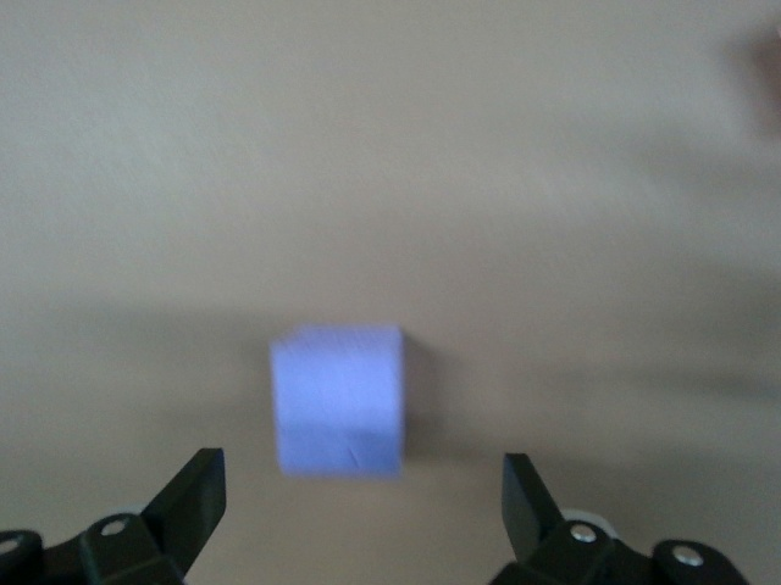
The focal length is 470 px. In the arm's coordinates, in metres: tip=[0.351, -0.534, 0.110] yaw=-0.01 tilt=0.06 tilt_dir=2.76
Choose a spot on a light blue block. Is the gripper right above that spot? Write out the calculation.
Light blue block: pixel (337, 374)
Going straight down, the gripper lands at: (378, 422)
Offset right in the picture ≈ -0.018 m
Offset up in the picture ≈ 0.023 m
Picture right, in the arm's axes = (cos(yaw), sin(yaw)) = (cos(-0.01), sin(-0.01)) = (1.000, -0.010)
Picture up, in the arm's axes = (-sin(yaw), cos(yaw)) = (0.010, 1.000)
Move = offset right · picture right + offset up · picture up = -0.018 · (1.000, -0.010) + 0.023 · (0.010, 1.000) = (-0.018, 0.023) m
Goal = tip + move = (0.351, -0.534) + (-0.018, 0.023) = (0.333, -0.511) m
Length of the move = √((-0.018)² + 0.023²) = 0.029 m
Lined up (within 0.02 m)? 0.029 ≥ 0.02, so no
